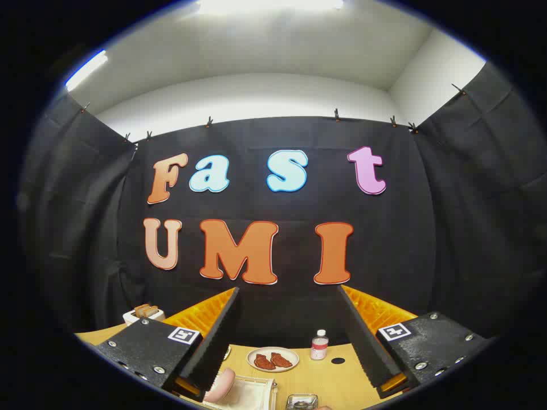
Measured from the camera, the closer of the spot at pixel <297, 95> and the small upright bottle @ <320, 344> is the small upright bottle @ <320, 344>.
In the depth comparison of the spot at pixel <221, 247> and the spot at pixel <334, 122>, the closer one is the spot at pixel <221, 247>.
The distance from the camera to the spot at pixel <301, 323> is 24 in.
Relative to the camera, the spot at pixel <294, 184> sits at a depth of 31 in.
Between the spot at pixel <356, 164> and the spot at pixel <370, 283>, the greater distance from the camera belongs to the spot at pixel <356, 164>.
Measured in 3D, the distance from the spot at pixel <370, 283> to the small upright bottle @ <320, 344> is 14 in.
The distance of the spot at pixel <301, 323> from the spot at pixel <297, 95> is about 62 in.
